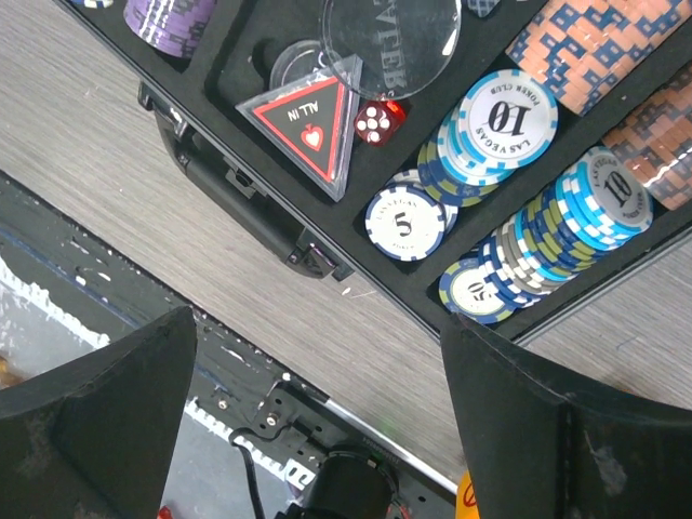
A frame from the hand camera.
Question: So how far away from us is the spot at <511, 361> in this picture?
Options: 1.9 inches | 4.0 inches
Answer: 4.0 inches

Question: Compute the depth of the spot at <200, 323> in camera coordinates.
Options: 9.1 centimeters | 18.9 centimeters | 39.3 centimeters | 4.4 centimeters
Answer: 39.3 centimeters

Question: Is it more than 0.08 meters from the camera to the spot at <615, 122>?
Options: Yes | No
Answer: Yes

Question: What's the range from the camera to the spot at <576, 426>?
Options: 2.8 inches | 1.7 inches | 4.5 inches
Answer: 2.8 inches

